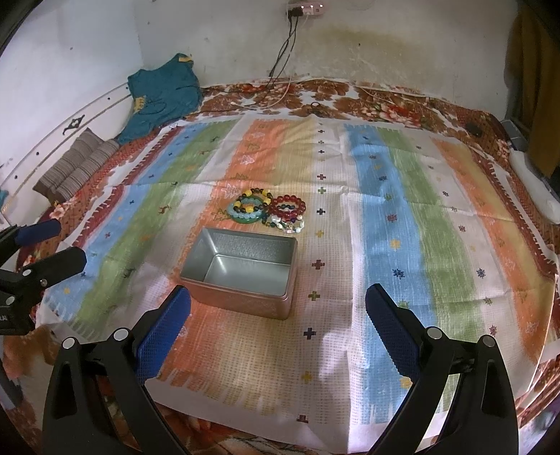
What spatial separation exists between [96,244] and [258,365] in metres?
0.439

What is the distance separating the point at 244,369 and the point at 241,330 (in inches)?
2.21

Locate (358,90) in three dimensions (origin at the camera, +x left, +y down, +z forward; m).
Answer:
(-0.349, -0.610, 0.803)

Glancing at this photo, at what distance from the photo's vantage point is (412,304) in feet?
0.894

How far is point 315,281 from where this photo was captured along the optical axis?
1.018ft

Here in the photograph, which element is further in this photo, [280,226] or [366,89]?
[366,89]

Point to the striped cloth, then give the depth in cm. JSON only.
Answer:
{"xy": [407, 216], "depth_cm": 38.4}

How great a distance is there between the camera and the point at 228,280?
32.7 cm

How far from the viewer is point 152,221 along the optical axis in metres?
0.416

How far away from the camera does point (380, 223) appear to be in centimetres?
38.3

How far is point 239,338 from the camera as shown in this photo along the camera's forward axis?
259mm

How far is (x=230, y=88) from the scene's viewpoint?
932 mm

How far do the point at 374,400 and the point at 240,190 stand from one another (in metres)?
0.448

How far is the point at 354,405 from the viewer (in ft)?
0.588

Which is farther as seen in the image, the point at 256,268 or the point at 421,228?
the point at 421,228

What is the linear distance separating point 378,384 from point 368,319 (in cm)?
9.5

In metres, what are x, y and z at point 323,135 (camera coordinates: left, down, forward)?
(-0.127, -0.272, 0.608)

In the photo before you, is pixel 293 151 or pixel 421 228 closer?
pixel 421 228
